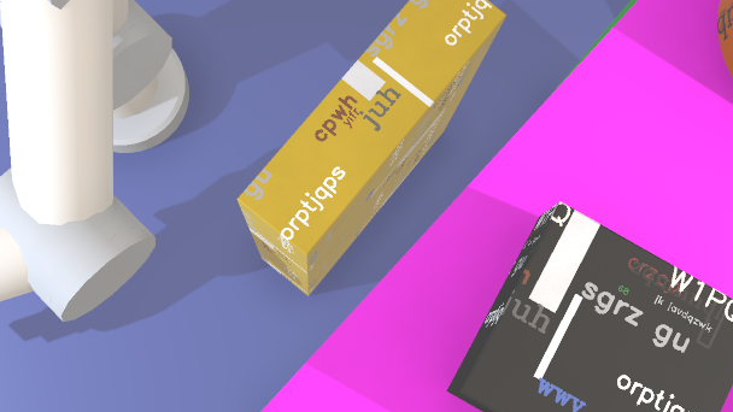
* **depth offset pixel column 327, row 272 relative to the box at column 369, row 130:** 255 mm
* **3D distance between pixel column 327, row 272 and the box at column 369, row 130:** 279 mm
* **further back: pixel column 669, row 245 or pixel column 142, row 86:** pixel column 142, row 86
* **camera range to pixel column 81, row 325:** 785 mm
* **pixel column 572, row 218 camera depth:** 298 mm
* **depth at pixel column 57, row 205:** 592 mm
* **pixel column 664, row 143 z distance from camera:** 336 mm
